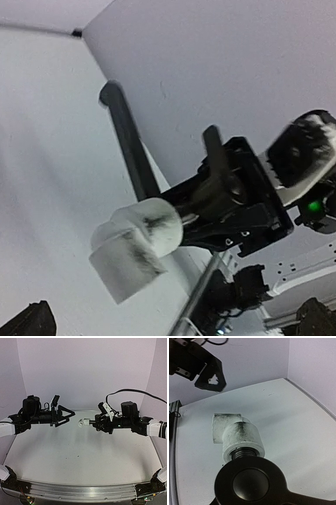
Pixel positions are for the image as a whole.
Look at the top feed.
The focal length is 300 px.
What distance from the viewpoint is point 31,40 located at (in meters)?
0.582

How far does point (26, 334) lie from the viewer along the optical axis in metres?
0.073

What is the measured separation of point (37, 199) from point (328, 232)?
1.365ft

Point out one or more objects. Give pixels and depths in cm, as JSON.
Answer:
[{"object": "white fitting", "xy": [130, 246], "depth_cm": 16.4}]

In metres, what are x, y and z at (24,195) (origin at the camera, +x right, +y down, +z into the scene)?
(-0.217, 0.040, 0.411)

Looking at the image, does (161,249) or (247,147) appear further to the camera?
(247,147)

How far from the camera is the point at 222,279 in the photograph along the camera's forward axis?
0.711 metres

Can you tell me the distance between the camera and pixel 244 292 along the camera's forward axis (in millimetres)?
554

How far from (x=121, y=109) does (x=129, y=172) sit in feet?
0.247

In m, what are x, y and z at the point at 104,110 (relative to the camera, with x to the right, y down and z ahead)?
(-0.152, -0.138, 0.697)

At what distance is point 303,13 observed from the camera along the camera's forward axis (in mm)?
572

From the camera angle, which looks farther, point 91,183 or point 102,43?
point 102,43

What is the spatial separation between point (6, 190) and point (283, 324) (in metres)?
0.813

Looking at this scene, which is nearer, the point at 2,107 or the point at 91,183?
the point at 2,107

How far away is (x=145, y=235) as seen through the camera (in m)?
0.170

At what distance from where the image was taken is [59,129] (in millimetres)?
540

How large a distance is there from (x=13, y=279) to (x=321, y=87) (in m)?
0.695

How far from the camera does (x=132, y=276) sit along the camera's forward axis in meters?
0.160
